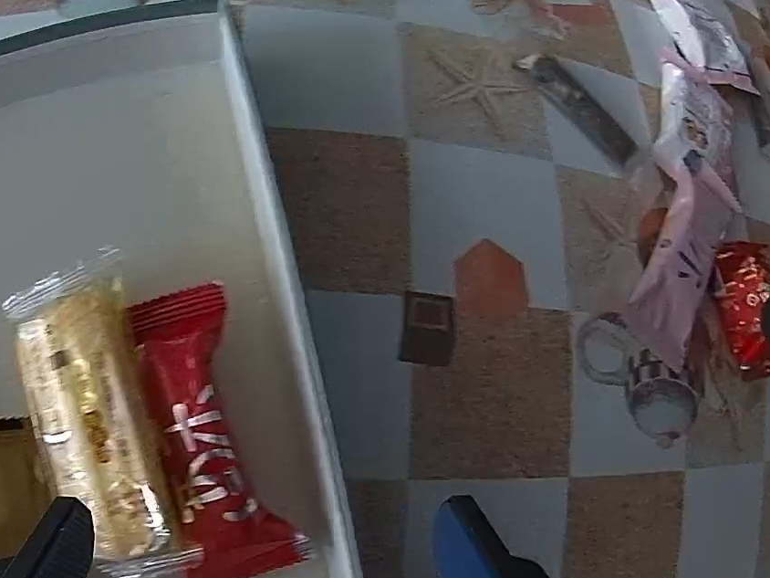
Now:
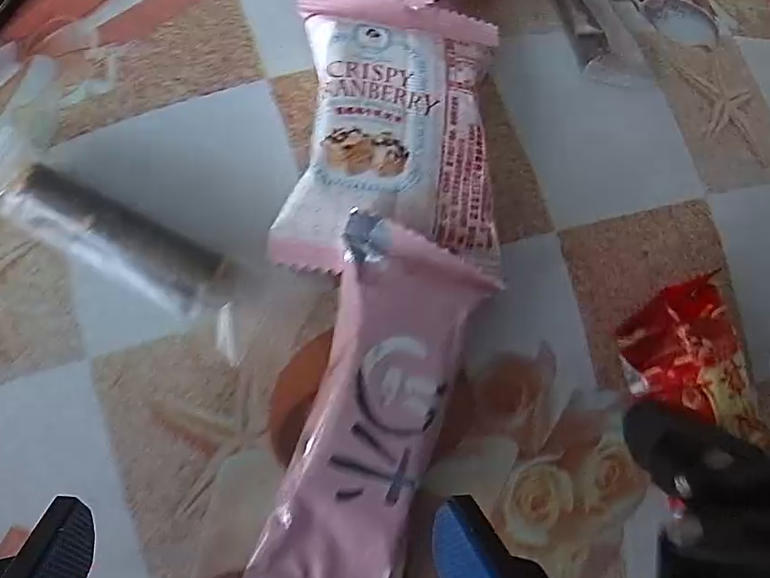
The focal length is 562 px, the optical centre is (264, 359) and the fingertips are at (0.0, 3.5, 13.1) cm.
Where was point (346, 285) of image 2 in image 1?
[682, 182]
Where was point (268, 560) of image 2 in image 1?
[639, 302]
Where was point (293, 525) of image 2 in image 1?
[656, 285]
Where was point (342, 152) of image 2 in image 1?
[687, 127]
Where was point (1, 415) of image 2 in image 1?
[491, 168]
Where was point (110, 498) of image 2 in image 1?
[556, 242]
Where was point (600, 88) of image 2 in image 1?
[766, 160]
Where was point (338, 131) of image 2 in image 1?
[687, 117]
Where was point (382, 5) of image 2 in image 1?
[695, 74]
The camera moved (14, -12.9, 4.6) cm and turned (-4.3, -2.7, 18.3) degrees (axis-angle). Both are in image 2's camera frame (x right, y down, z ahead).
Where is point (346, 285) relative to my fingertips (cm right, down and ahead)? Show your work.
Same point in image 1: (682, 182)
Lens distortion: too large to triangulate
Estimated depth: about 12.5 cm
Right of the camera = (x - centre x) * depth / focal length = (346 - 264) * 12.5 / 562 = 1.8 cm
Down from the camera = (y - centre y) * depth / focal length = (285 - 359) * 12.5 / 562 = -1.6 cm
From the fingertips = (right, down, depth) - fingertips = (1.8, -1.6, 12.5) - (0.0, 3.5, 13.1) = (1.8, -5.1, -0.6) cm
If I closed now, would that point be between the fingertips? no
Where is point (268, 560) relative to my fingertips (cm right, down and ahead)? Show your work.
Same point in image 1: (639, 302)
Lens distortion: too large to triangulate
Estimated depth: about 12.8 cm
Right of the camera: about 0.1 cm
Down from the camera: about 4.8 cm
From the fingertips = (right, down, depth) - fingertips = (0.1, 4.8, 12.8) - (0.0, 3.5, 13.1) = (0.1, 1.3, -0.3) cm
If I closed now, would that point be between the fingertips? maybe
